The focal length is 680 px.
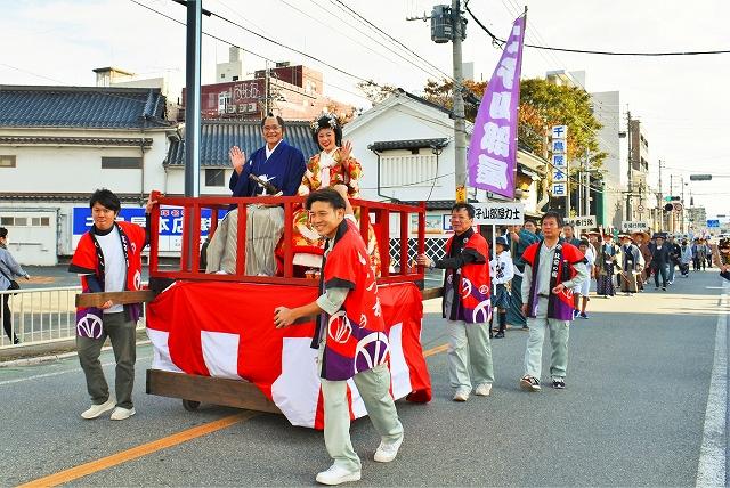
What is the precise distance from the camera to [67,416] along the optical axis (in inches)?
231

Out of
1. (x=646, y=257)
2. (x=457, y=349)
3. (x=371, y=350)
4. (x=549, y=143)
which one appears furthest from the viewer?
(x=549, y=143)

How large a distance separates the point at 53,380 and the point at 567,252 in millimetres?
5893

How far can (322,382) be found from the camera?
171 inches

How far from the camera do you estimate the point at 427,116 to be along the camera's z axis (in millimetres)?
30375

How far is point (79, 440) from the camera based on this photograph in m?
5.11

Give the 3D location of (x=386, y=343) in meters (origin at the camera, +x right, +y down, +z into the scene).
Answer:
(0.14, 0.66, 4.48)

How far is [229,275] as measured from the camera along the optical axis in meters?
5.69

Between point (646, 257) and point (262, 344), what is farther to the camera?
point (646, 257)

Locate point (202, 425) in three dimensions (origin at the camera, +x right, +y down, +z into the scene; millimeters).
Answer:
(-1333, 1492, 5586)

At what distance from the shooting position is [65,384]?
7320 millimetres

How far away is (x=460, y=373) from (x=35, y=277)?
61.4 ft

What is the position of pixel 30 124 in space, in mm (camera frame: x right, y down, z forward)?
(-14320, -5099, 29141)

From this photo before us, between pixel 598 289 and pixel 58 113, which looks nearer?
pixel 598 289

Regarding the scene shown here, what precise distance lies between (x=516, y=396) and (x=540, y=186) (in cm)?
3282

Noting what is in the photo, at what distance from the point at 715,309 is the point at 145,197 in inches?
875

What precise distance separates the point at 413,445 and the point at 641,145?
258 feet

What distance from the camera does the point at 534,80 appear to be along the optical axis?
34.7 metres

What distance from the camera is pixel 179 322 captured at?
19.2ft

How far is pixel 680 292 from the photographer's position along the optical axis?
23.3 metres

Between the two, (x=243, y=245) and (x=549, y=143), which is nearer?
(x=243, y=245)

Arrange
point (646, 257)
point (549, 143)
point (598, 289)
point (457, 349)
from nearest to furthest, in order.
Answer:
1. point (457, 349)
2. point (598, 289)
3. point (646, 257)
4. point (549, 143)

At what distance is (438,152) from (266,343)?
83.6 ft
